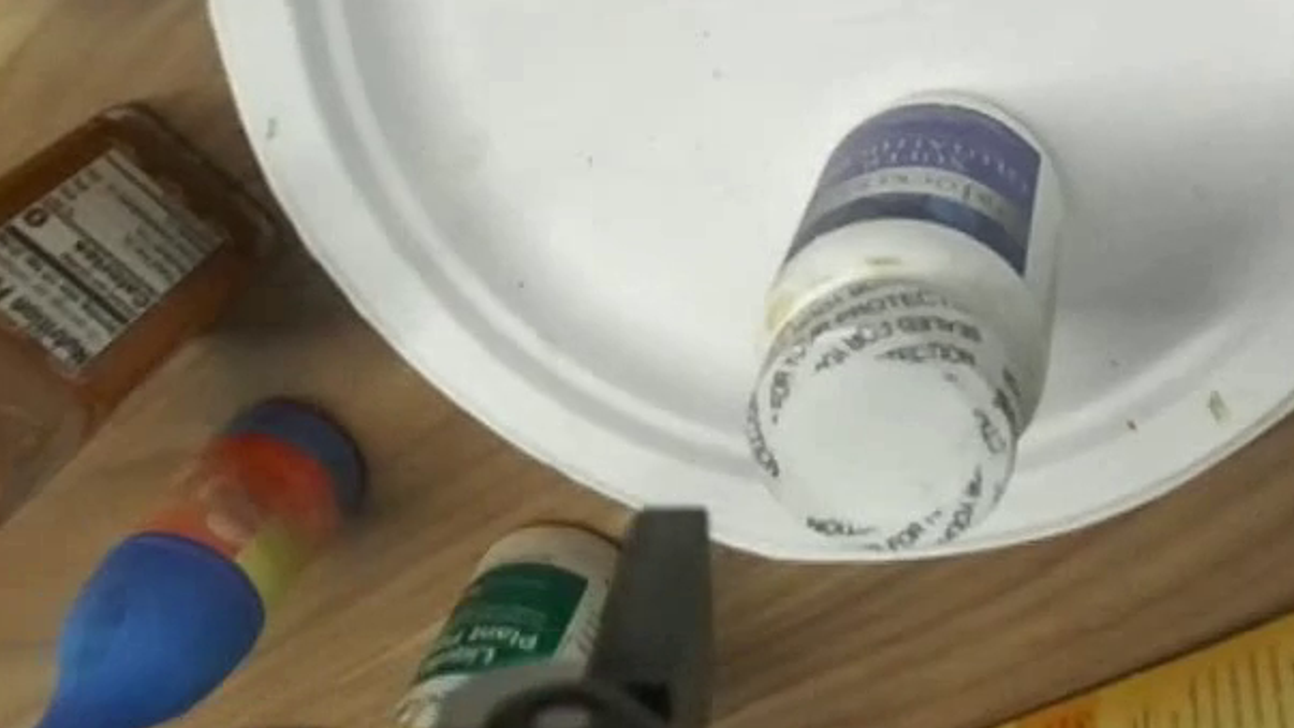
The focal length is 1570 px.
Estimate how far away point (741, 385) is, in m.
0.309
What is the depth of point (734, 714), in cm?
37.8
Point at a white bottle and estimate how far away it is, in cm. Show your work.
Position in the image: (904, 368)
Opposite edges: (770, 298), (1049, 347)
Size in the image = √((1049 − 770)² + (347 − 298)²) = 283 px
Physical size ≈ 4.3 cm
Distance = focal length × physical size / size in the image = 1570 × 4.3 / 283 = 23.9 cm
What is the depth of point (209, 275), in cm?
30.7
